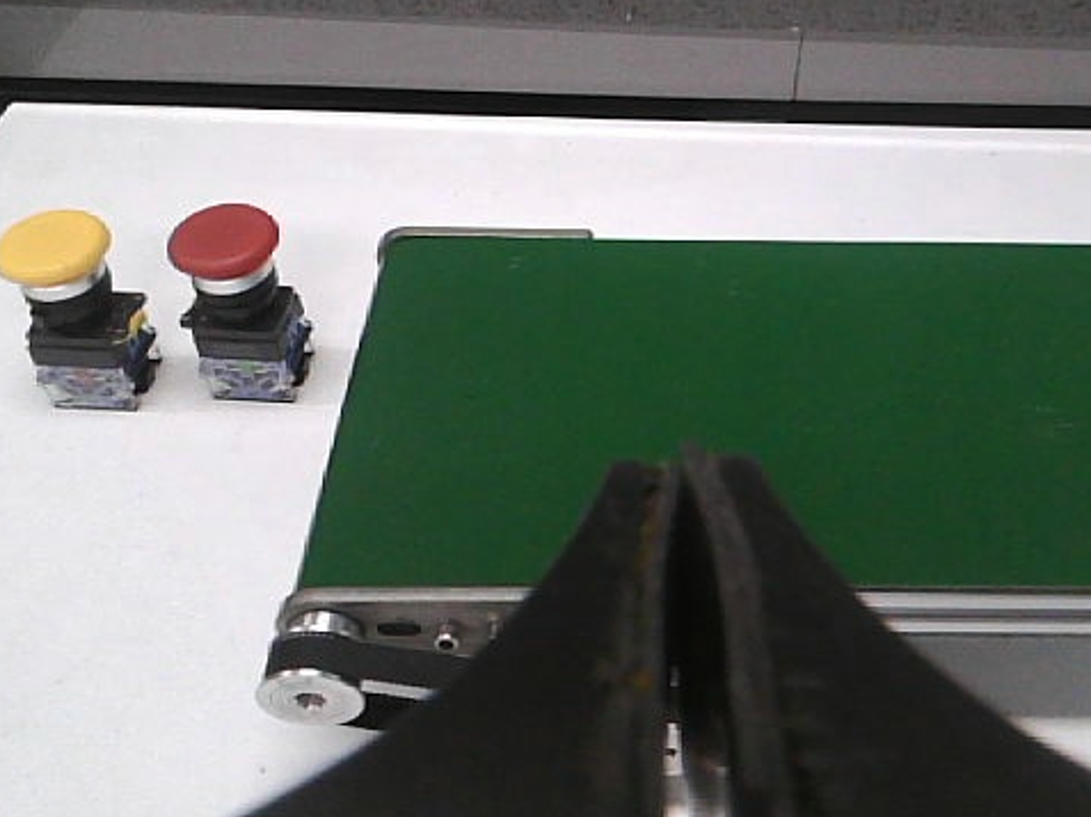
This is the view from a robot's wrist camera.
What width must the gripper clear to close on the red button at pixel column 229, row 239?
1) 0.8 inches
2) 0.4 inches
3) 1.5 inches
3)
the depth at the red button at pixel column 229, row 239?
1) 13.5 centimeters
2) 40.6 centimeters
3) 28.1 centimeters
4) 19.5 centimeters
2)
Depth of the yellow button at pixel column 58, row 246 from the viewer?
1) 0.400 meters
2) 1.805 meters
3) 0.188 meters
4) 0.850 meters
1)
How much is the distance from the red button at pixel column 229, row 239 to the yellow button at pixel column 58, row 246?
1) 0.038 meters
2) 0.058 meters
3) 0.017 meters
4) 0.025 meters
2)
